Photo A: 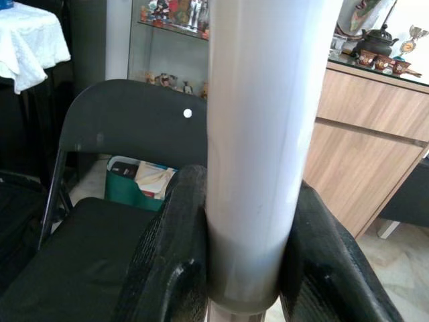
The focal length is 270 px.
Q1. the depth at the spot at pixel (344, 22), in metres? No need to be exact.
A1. It's 1.01 m away.

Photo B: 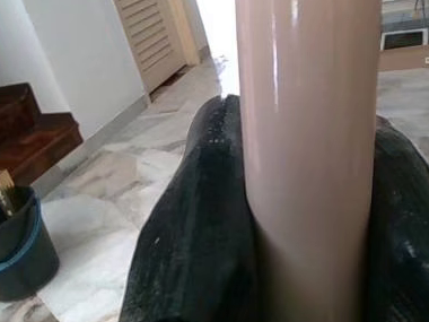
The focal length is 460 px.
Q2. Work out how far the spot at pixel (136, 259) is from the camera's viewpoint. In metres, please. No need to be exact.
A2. 0.06 m.

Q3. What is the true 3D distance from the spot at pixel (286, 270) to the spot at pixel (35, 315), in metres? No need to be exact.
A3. Around 1.45 m, point to point.

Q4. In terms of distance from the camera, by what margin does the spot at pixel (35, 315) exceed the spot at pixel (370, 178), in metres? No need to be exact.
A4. Approximately 1.29 m.

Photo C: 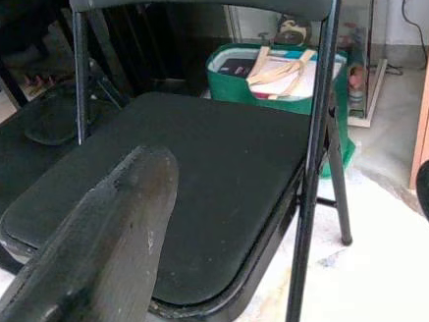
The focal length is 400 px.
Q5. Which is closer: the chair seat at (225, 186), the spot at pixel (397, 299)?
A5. The nearer one is the chair seat at (225, 186).

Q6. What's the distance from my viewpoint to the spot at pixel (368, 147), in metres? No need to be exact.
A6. Its depth is about 1.06 m.

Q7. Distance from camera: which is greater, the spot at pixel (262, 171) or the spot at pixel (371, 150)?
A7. The spot at pixel (371, 150) is deeper.

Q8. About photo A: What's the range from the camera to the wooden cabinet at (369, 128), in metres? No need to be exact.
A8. Its depth is about 0.89 m.

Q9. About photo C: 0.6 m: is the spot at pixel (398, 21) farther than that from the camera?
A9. yes

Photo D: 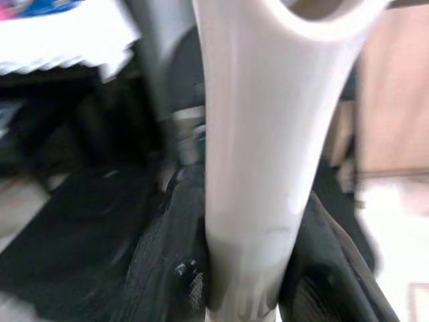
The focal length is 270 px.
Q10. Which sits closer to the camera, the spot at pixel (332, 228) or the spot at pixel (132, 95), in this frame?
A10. It looks like the spot at pixel (332, 228) is nearer.

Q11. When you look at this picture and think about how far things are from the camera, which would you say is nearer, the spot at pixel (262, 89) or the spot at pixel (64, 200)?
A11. I'd say the spot at pixel (262, 89).

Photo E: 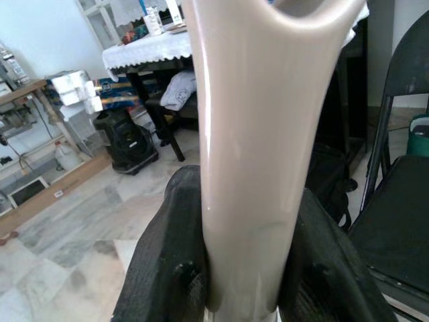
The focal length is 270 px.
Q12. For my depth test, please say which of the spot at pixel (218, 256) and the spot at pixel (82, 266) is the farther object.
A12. I think the spot at pixel (82, 266).

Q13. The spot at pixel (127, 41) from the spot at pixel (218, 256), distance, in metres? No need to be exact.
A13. ~1.57 m

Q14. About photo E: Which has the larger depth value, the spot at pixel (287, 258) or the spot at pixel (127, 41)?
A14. The spot at pixel (127, 41) lies farther out.

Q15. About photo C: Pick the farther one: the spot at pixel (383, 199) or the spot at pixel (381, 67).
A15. The spot at pixel (381, 67), by depth.

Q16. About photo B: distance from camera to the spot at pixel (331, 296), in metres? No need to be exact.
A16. Its depth is about 0.06 m.

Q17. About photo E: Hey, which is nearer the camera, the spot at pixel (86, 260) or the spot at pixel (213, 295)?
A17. I'd say the spot at pixel (213, 295).

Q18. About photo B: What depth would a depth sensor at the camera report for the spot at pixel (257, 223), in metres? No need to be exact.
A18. About 0.06 m.

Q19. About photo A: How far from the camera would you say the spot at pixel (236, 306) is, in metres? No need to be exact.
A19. I'd say 0.07 m.

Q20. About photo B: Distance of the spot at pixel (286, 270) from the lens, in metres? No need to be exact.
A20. That's 0.06 m.

